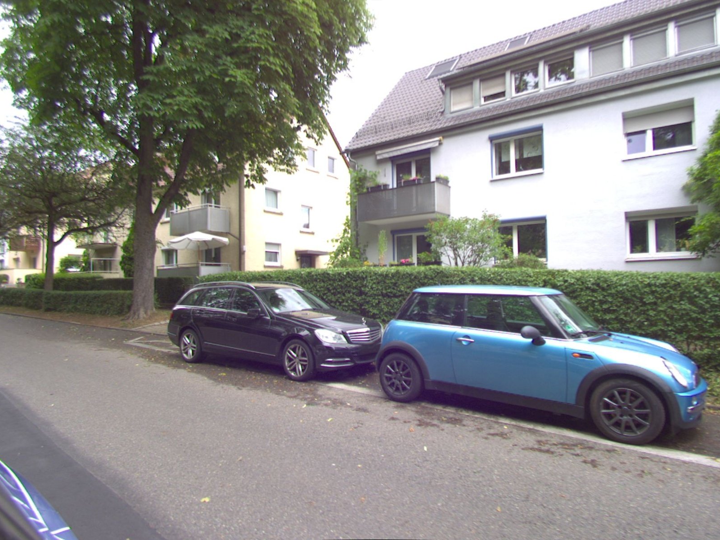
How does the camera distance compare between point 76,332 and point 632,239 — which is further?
point 76,332

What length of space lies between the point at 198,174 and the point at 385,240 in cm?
724

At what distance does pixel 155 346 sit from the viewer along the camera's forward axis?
10.9 metres

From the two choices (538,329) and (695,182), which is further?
(695,182)

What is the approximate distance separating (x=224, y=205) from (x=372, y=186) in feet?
35.4

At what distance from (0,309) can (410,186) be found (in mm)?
22856

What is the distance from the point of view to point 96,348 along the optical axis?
10611 millimetres

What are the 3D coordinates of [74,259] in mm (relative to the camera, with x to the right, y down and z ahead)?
(-20119, -693, 32617)

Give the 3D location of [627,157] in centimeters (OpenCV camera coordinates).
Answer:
(791, -323, 1294)

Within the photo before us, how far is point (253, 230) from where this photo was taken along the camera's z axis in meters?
23.7

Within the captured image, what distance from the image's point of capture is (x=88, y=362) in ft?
28.7

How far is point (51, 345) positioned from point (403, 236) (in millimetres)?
11575

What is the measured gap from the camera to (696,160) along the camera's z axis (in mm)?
11649

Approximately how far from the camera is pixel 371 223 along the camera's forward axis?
1728 cm

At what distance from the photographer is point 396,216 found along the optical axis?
16136 millimetres

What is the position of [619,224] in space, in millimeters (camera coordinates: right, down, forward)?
(7567, -1275, 12740)

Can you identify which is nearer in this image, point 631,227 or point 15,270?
point 631,227

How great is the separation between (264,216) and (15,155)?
10.5m

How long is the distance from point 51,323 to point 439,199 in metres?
15.4

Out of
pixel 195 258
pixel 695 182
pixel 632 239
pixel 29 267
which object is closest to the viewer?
pixel 695 182

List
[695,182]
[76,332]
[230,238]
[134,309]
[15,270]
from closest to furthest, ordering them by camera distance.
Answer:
[695,182] < [76,332] < [134,309] < [230,238] < [15,270]

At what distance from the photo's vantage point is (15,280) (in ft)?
122

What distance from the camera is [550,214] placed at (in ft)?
45.7
